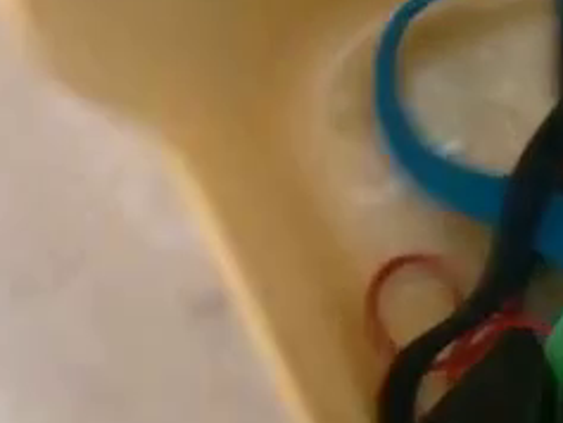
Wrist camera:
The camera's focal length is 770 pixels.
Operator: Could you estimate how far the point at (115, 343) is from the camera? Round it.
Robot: The depth is 19 cm.
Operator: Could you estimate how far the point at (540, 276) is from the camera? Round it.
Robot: The depth is 14 cm.
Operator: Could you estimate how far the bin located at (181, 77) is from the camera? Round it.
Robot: The depth is 13 cm.
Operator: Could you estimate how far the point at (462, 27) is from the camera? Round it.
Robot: The depth is 16 cm.
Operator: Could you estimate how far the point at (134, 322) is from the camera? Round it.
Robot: The depth is 19 cm.
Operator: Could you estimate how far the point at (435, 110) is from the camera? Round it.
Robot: The depth is 17 cm.
